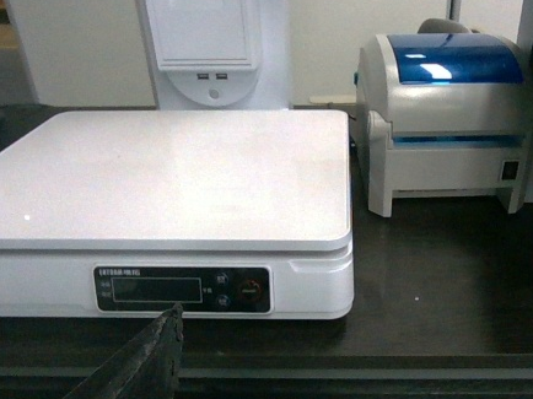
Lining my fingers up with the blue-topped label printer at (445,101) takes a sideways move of 9.8 centimetres right.
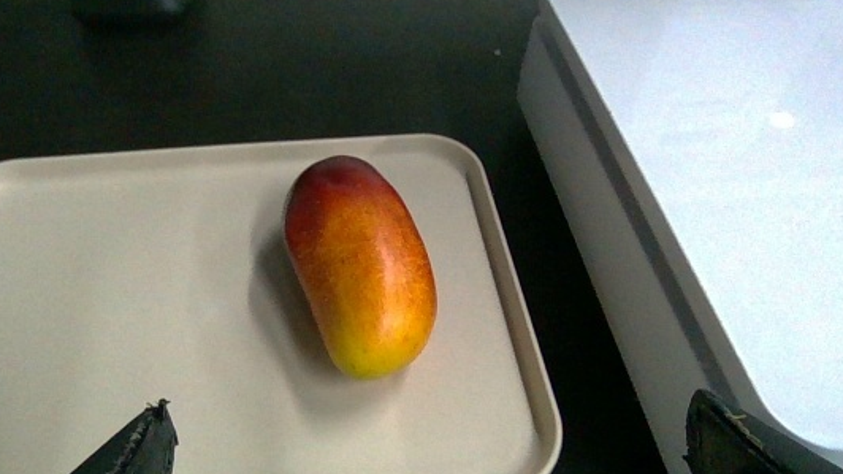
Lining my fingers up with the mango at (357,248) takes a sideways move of 1.3 centimetres left.
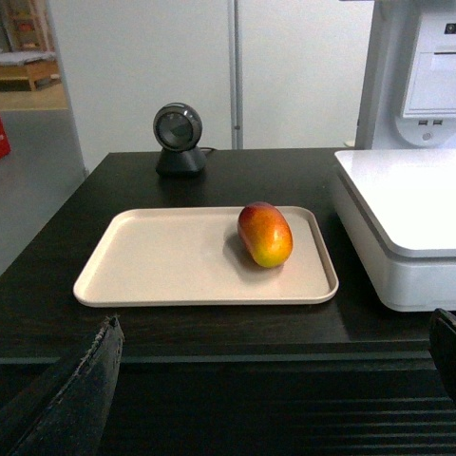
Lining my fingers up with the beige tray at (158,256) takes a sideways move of 11.3 centimetres left.
